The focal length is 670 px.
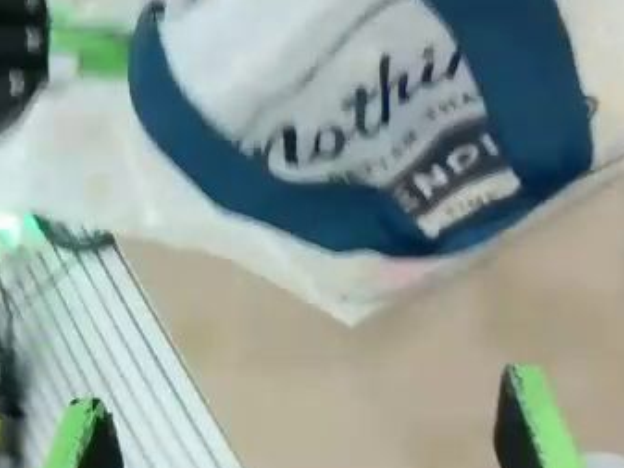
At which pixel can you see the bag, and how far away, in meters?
(434,137), 0.237 meters

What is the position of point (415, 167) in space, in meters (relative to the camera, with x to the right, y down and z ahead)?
(0.039, -0.025, 0.249)

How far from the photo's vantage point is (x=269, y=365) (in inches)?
18.99

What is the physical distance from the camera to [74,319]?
2.489 feet

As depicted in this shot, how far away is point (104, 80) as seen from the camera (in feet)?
0.759

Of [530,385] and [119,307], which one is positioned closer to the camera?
[530,385]

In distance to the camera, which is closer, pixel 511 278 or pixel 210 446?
pixel 511 278

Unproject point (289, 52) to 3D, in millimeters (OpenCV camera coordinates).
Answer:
(-6, -52, 186)

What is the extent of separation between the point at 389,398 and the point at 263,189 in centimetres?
25.3

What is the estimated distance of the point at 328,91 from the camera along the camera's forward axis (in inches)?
8.04

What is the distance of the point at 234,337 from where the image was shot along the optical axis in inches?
19.57

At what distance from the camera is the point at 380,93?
0.212 meters

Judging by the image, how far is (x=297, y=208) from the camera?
0.804 ft

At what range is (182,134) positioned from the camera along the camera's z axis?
0.203 meters

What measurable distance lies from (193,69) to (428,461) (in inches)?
12.88

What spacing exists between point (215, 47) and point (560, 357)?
0.301 metres

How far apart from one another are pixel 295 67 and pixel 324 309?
0.288m
